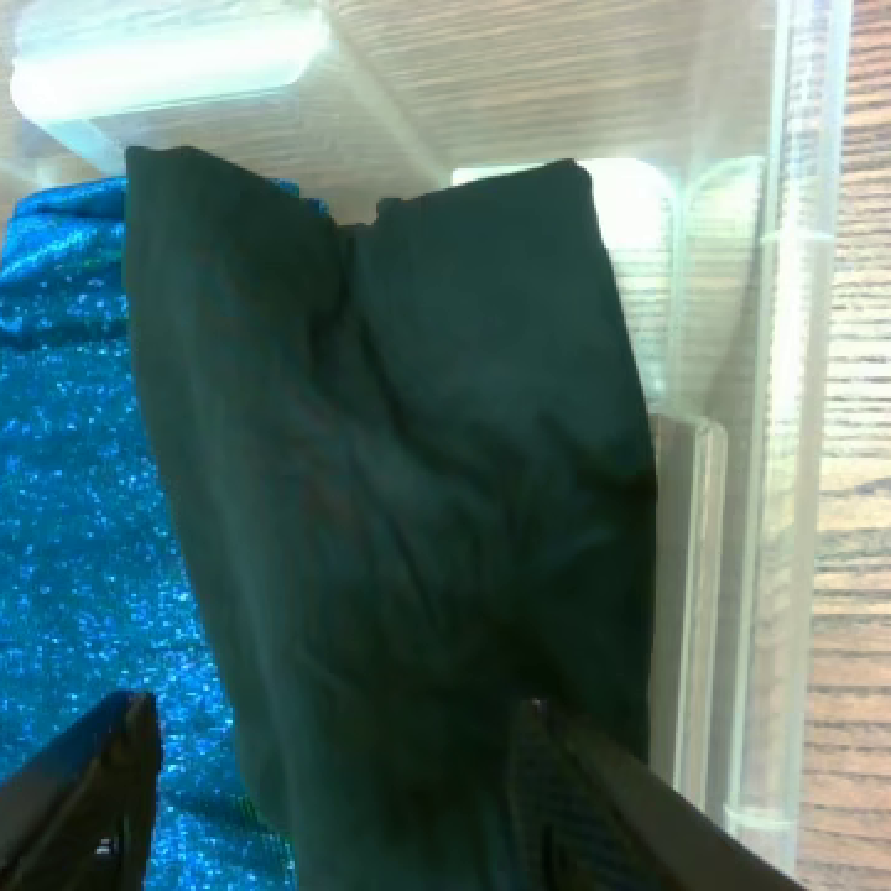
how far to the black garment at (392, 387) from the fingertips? around 124 mm
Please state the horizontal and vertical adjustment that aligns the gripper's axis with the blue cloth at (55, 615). 80 mm left, then 70 mm down
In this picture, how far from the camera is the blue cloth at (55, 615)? around 230 mm
